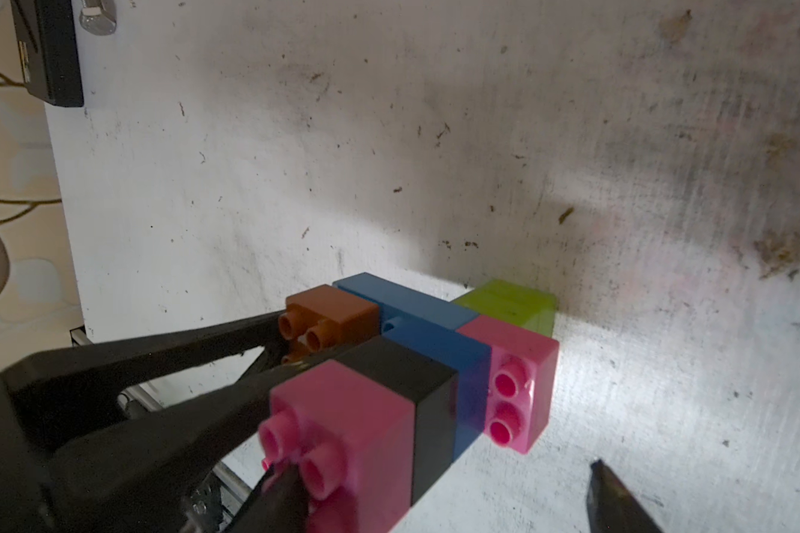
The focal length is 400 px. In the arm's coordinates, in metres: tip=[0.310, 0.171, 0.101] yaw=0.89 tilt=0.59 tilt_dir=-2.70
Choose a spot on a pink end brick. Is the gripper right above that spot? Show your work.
Pink end brick: pixel (356, 459)
Going straight down, the gripper lands at: (522, 401)
Gap right in the image ≈ -0.017 m
Gap up in the image ≈ 0.011 m (as if seen from straight overhead; perspective puts the point's pixel below the landing spot)
Image right, in the arm's axes = (cos(yaw), sin(yaw)) = (cos(0.89), sin(0.89)) = (0.629, 0.777)
Image up, in the arm's axes = (-sin(yaw), cos(yaw)) = (-0.777, 0.629)
Move = gap right × image right + gap up × image up = -0.017 × (0.629, 0.777) + 0.011 × (-0.777, 0.629) = (-0.019, -0.006) m
Goal = tip + move = (0.310, 0.171) + (-0.019, -0.006) = (0.291, 0.165) m
Distance to move = √((-0.019)² + (-0.006)²) = 0.01992 m
Lined up (within 0.02 m)? 0.01992 < 0.02, so yes
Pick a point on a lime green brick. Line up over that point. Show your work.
Lime green brick: pixel (512, 303)
Going straight down, the gripper lands at: (522, 401)
Gap right in the image ≈ -0.020 m
Gap up in the image ≈ 0.017 m
Image right, in the arm's axes = (cos(yaw), sin(yaw)) = (cos(0.89), sin(0.89)) = (0.629, 0.777)
Image up, in the arm's axes = (-sin(yaw), cos(yaw)) = (-0.777, 0.629)
Move = gap right × image right + gap up × image up = -0.020 × (0.629, 0.777) + 0.017 × (-0.777, 0.629) = (-0.026, -0.005) m
Goal = tip + move = (0.310, 0.171) + (-0.026, -0.005) = (0.284, 0.166) m
Distance to move = √((-0.026)² + (-0.005)²) = 0.026 m
Lined up before moving (within 0.02 m)? 0.026 ≥ 0.02, so no
